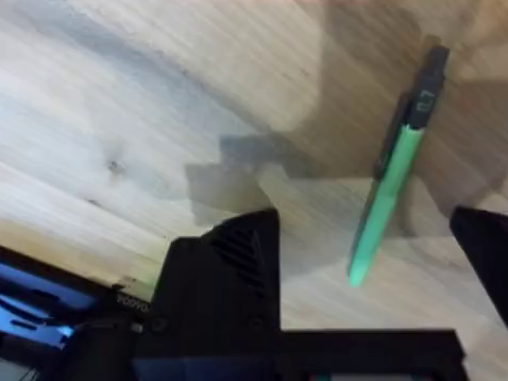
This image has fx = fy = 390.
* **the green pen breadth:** 1.5 cm
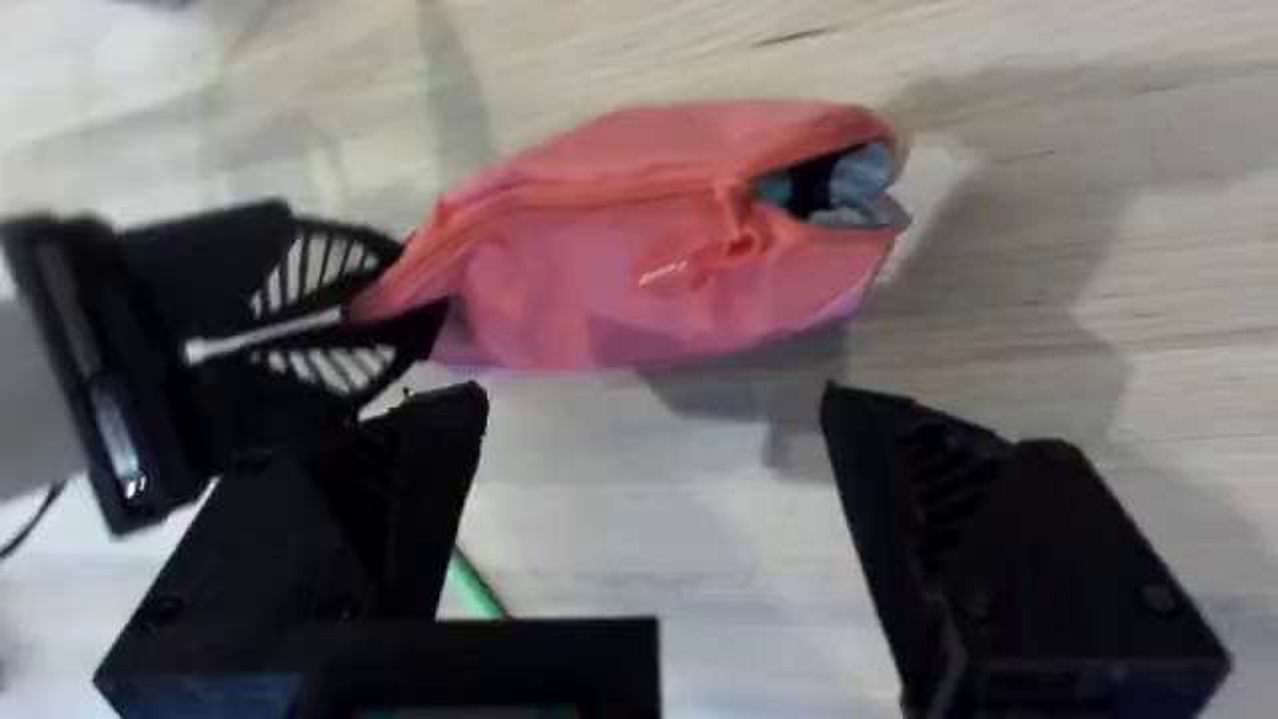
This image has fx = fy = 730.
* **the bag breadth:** 9.5 cm
